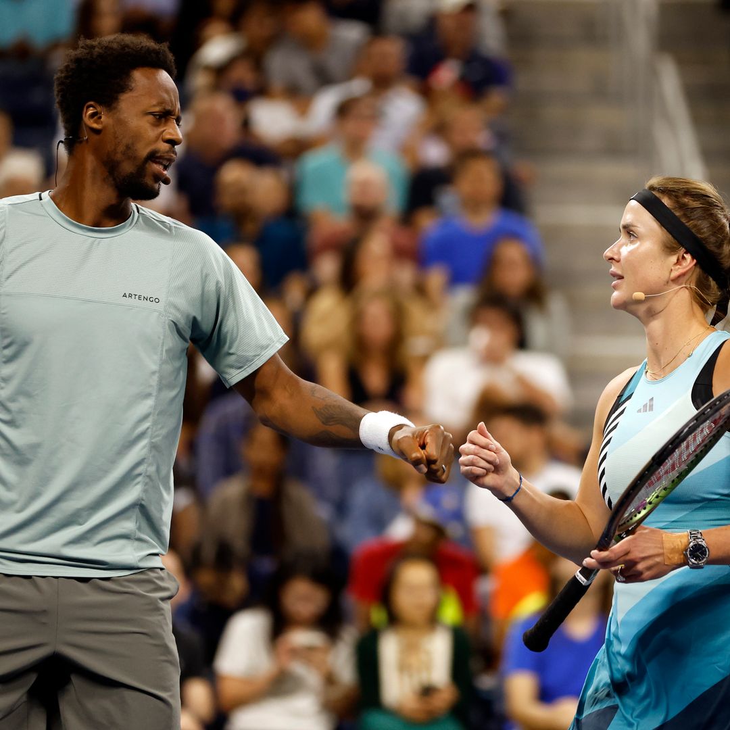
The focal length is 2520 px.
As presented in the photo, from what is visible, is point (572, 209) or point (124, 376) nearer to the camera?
point (124, 376)

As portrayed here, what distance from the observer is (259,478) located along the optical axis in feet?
43.4

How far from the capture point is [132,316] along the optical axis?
559 centimetres

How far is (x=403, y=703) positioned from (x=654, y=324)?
5783mm

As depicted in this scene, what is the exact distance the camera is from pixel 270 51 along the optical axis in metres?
19.8

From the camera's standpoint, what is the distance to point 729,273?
20.7 ft

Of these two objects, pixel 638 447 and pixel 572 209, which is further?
pixel 572 209

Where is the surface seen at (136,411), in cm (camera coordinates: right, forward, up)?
(-50, 553, -10)

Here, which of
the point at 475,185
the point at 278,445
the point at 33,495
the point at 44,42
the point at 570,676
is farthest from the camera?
the point at 44,42

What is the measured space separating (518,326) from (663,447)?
925cm

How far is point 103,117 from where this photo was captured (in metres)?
5.82

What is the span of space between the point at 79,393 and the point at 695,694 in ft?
5.18

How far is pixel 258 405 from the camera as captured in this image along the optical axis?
6172mm

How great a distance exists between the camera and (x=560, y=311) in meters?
15.8

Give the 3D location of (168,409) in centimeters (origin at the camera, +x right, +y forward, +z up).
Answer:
(-44, 566, -10)

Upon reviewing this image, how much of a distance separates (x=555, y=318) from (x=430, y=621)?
12.9ft

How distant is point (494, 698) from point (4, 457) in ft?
23.0

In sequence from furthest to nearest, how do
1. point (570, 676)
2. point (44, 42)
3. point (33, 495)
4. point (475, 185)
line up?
1. point (44, 42)
2. point (475, 185)
3. point (570, 676)
4. point (33, 495)

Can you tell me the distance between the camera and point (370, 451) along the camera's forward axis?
45.0 ft

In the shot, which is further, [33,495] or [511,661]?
[511,661]

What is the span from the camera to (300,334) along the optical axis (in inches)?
579

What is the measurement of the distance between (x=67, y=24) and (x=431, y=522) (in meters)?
8.39

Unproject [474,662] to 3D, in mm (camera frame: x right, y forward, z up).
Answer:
(542, 12430, -1465)
